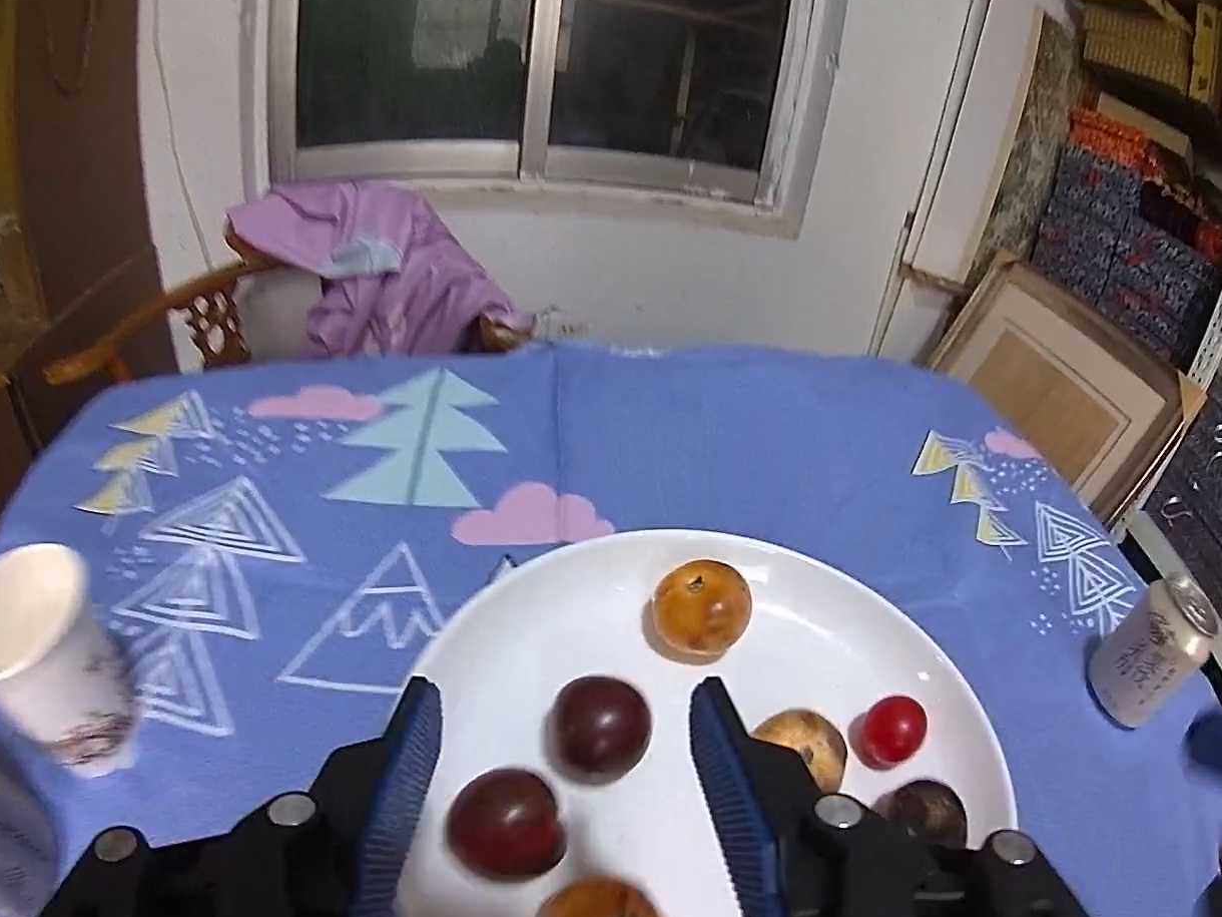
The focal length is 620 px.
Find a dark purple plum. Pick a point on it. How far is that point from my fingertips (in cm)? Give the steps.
Where the fingertips would meet: at (562, 701), depth ~ 13.1 cm
Dark purple plum: at (601, 725), depth ~ 21.2 cm
Ahead = object depth - fingertip depth = 21.2 - 13.1 = 8.1 cm
Right of the fingertips ~ 1.4 cm
Down from the fingertips ~ 3.0 cm
Total distance = sqrt(ahead**2 + right**2 + down**2) = sqrt(8.1**2 + 1.4**2 + 3.0**2) = 8.8 cm
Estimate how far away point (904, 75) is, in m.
0.89
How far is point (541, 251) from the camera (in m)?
1.16
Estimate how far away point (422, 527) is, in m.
0.33
